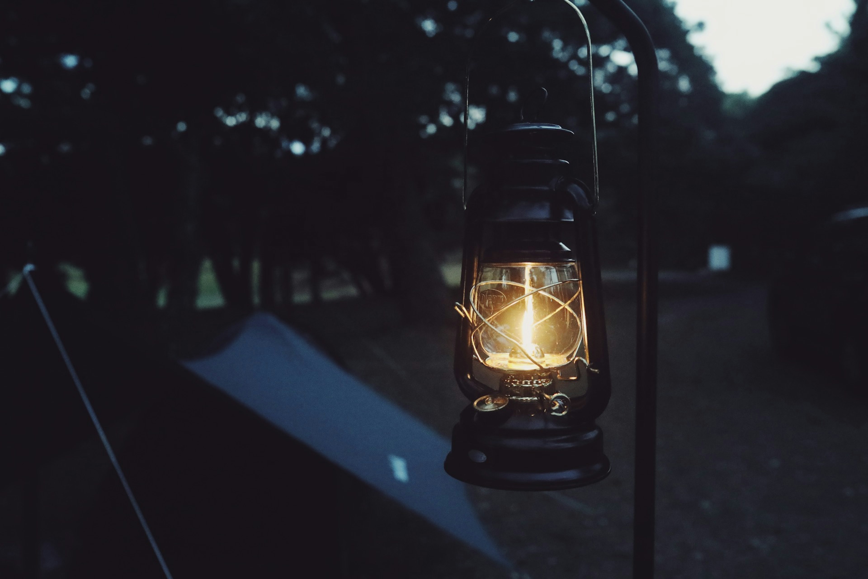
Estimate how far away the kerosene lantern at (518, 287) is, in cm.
51.9
